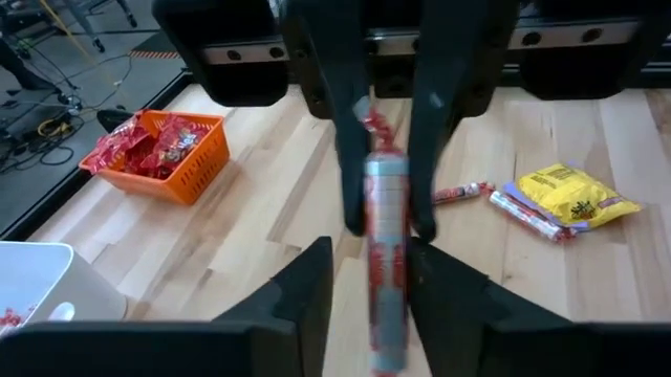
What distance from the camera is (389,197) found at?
9.6cm

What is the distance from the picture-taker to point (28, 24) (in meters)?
3.35

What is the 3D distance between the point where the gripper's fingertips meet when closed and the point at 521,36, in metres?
0.10

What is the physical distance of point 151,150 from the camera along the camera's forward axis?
1.346ft

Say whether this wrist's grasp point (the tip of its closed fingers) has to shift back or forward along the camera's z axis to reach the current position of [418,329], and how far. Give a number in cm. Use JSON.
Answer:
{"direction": "back", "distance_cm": 1.8}

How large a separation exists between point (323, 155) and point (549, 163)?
0.795ft

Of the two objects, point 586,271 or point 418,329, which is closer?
point 418,329

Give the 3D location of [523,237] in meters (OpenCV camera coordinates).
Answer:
(0.159, 0.039, 0.290)

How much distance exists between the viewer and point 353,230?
0.10 meters

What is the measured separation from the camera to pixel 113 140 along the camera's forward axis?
0.40m

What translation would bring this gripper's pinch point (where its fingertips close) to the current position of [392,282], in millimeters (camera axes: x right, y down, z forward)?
(5, 7, -13)

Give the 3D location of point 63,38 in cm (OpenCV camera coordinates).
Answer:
(-327.8, -183.1, 400.7)

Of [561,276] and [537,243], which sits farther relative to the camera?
[537,243]

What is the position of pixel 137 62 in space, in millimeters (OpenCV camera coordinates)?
(-1899, -1226, 3187)

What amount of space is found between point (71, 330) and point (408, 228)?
0.266ft

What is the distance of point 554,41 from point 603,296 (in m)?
0.21

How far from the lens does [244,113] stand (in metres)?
0.52

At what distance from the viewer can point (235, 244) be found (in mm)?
349

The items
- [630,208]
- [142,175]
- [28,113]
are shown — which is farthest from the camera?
[28,113]

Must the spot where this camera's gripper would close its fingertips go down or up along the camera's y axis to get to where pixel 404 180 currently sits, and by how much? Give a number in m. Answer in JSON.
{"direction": "up", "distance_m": 0.022}

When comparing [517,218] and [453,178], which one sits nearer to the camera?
[517,218]

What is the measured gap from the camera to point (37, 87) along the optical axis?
9.686 feet

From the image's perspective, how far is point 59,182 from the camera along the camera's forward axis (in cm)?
45.8

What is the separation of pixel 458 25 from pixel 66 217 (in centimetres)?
51.8

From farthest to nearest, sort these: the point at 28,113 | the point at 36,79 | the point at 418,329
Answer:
the point at 36,79 > the point at 28,113 > the point at 418,329

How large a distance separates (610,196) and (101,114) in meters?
0.68

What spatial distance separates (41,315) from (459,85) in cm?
31.3
